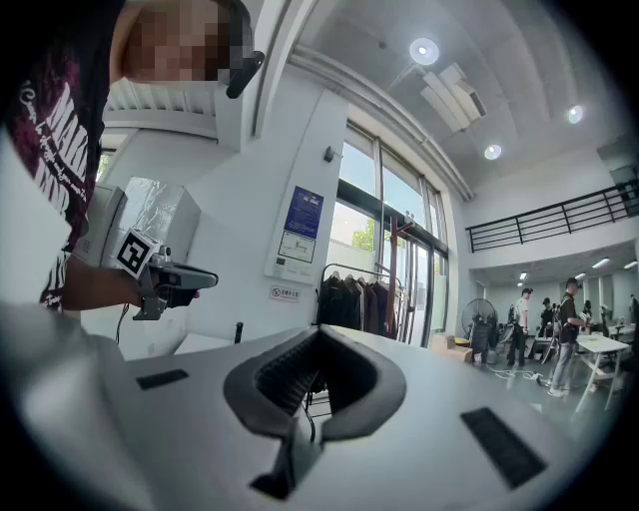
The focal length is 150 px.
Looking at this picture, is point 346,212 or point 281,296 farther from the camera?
point 346,212

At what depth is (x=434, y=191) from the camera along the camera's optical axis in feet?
11.983

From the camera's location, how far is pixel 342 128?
175.9cm

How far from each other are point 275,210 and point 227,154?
727mm

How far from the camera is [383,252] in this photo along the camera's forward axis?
2.136m

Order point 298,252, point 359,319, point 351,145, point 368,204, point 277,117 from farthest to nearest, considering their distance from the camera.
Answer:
1. point 351,145
2. point 368,204
3. point 277,117
4. point 298,252
5. point 359,319

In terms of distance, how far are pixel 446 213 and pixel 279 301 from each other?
15.435 ft

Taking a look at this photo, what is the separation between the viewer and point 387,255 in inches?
86.09

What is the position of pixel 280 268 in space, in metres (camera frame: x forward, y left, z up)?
(1.161, 0.311, -0.122)

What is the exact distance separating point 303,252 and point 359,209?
1.240m

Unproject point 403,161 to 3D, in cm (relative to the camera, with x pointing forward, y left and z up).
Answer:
(306.9, -206.6, 226.8)

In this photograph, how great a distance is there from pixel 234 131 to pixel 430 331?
13.707 ft

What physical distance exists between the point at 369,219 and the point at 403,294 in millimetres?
1207

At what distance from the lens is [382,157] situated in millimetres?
2757

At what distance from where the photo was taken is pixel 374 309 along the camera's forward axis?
1.183m

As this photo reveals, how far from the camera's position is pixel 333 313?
1.130 m

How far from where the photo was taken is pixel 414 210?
2906 millimetres

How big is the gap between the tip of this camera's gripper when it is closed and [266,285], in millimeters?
1109

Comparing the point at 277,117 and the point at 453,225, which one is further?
the point at 453,225

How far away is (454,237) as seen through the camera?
308.0 cm

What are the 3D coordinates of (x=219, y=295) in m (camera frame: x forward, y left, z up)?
(0.968, 0.738, -0.312)

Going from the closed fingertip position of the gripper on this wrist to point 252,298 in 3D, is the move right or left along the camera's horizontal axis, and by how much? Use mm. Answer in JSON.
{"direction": "left", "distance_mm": 505}

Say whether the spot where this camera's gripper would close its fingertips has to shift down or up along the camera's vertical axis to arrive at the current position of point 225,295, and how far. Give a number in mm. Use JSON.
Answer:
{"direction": "down", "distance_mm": 260}

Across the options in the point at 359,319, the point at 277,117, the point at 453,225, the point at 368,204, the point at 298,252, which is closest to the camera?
the point at 359,319

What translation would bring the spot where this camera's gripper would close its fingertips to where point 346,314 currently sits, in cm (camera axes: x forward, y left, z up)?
(95.2, -21.0, -40.1)

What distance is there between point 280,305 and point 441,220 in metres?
4.581
